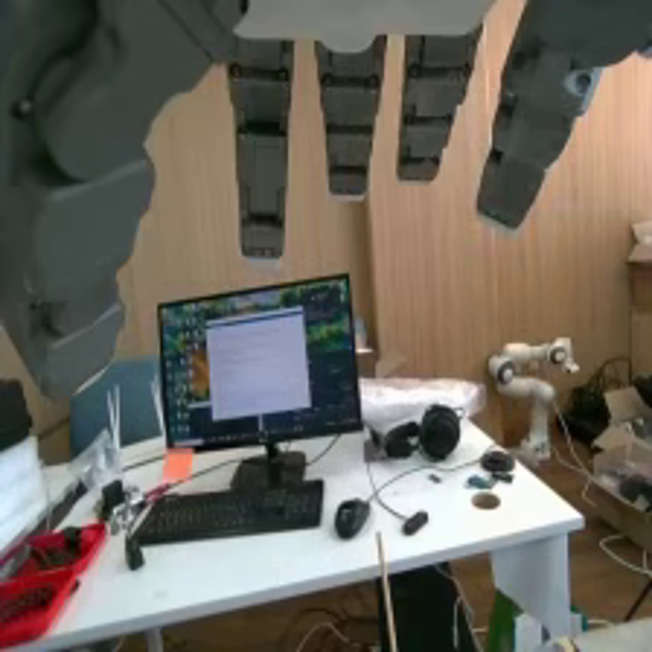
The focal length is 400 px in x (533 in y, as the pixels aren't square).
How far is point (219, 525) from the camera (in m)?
0.891
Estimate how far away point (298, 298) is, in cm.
107.9
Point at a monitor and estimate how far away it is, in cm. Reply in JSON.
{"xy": [263, 365], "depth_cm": 107.8}
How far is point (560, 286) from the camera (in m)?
2.868
